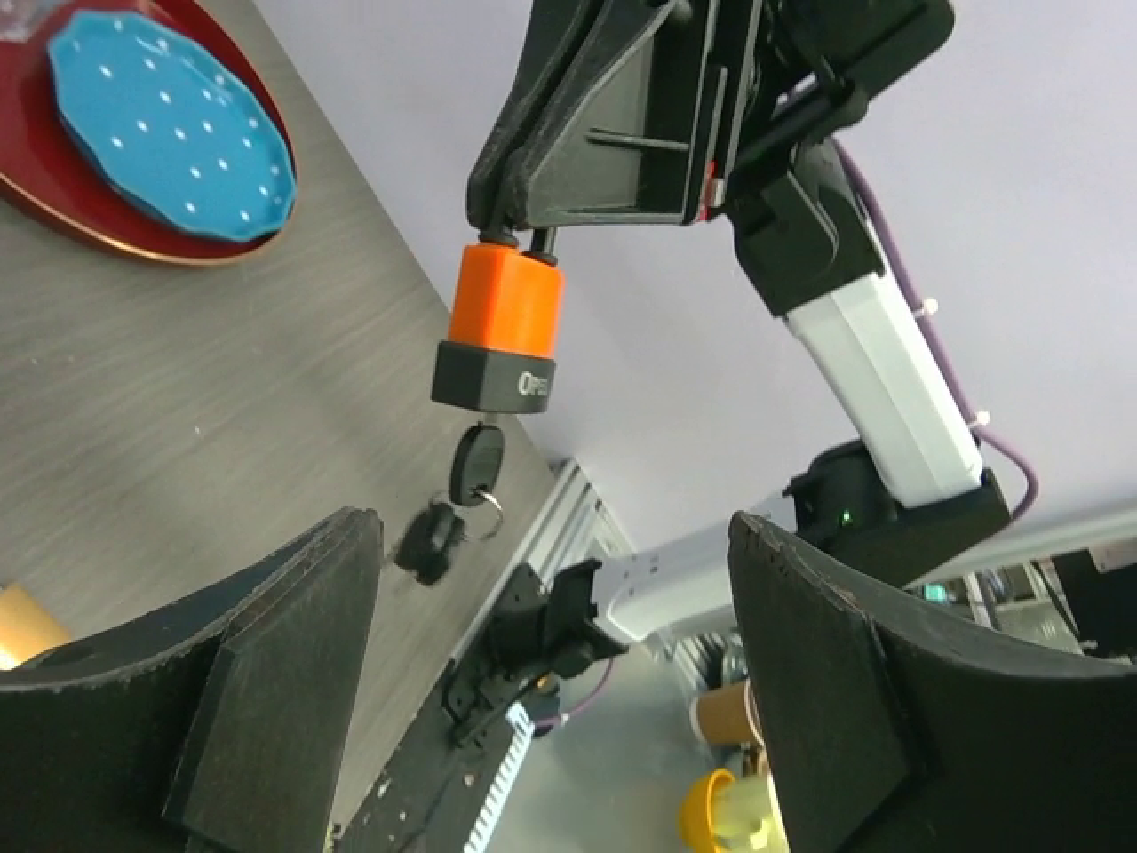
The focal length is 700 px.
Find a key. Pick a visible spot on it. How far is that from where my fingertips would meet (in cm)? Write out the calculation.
Where the fingertips would meet: pixel (554, 515), depth ≈ 14.9 cm
Key: pixel (480, 454), depth ≈ 19.4 cm
Ahead = object depth - fingertip depth = 19.4 - 14.9 = 4.5 cm
Right of the fingertips ≈ -2.2 cm
Down from the fingertips ≈ -1.2 cm
Distance = √(ahead² + right² + down²) = √(4.5² + (-2.2)² + (-1.2)²) = 5.2 cm
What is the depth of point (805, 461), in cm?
85.7
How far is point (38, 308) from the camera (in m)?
0.449
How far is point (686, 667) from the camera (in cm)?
101.3
